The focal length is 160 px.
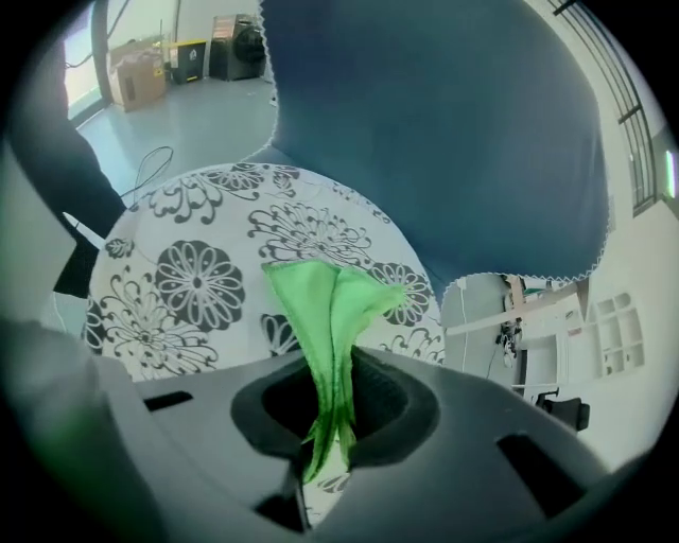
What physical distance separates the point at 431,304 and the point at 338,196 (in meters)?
0.178

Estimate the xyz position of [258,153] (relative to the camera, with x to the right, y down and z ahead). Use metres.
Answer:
(-0.116, -0.166, 0.185)

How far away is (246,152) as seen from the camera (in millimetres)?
724

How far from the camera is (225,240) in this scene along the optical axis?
4.77 inches

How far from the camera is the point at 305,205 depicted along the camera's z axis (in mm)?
167

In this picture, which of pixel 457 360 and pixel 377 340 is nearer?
pixel 377 340

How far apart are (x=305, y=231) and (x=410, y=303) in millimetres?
143

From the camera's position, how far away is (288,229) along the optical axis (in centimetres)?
15.3

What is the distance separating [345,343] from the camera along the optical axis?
0.333 feet

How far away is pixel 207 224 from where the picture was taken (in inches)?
4.56

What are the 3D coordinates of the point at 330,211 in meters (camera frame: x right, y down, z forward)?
(-0.010, -0.066, 0.176)

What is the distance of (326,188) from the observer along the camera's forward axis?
0.183 m

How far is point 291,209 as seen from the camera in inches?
6.21

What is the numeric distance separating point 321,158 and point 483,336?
5.184ft

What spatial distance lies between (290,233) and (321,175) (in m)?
0.105

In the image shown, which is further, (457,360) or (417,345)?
(457,360)
